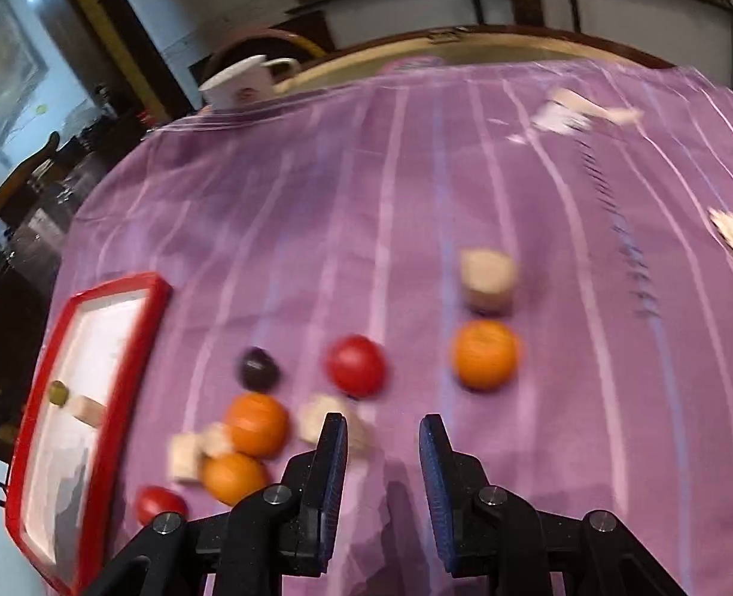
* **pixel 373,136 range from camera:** 346 mm
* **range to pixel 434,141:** 324 mm
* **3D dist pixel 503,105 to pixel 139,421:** 453 mm
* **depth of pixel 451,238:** 243 mm
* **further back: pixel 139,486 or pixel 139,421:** Pixel 139,421
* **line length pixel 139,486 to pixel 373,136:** 369 mm
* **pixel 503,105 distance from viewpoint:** 336 mm
